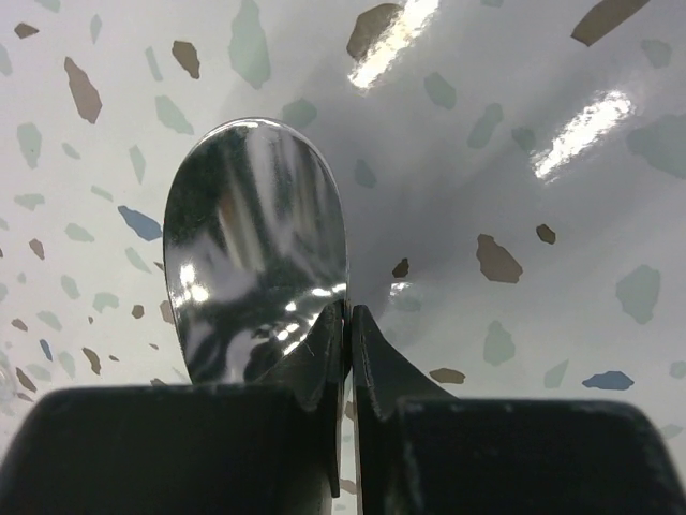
In camera coordinates, the spot at pixel (100, 473) has a depth of 3.1 cm.
The distance separating the spot at pixel (483, 457) and the spot at pixel (100, 473) is roughly 2.8 cm.
Of the spot at pixel (300, 355) and the spot at pixel (327, 118), the camera is closer to the spot at pixel (300, 355).
The distance from the camera to the spot at pixel (412, 105) is 12.7 cm.
Of the spot at pixel (483, 457) and the spot at pixel (45, 313), the one nearer the lens is the spot at pixel (483, 457).
The distance between the camera and the spot at pixel (660, 342) comes out to 14.0 cm.
